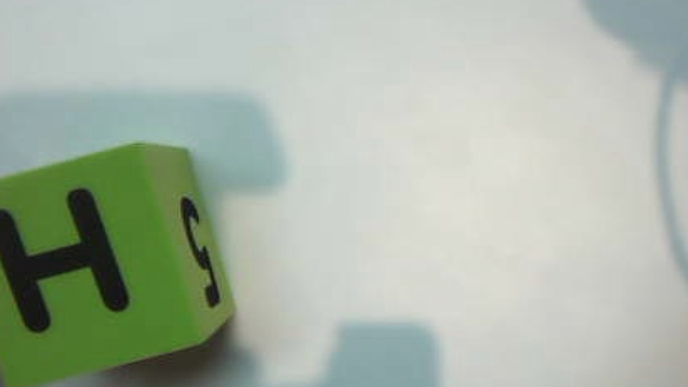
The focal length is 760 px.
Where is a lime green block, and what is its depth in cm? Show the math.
Position in the image: (91, 252)
Endpoints: (62, 162), (117, 364)
Size in the image = √((117 − 62)² + (364 − 162)²) = 209 px
Real size ≈ 5.1 cm
Distance = focal length × real size / size in the image = 760 × 5.1 / 209 = 18.5 cm
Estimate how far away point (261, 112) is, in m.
0.23
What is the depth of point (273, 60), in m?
0.23
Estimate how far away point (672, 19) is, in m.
0.23
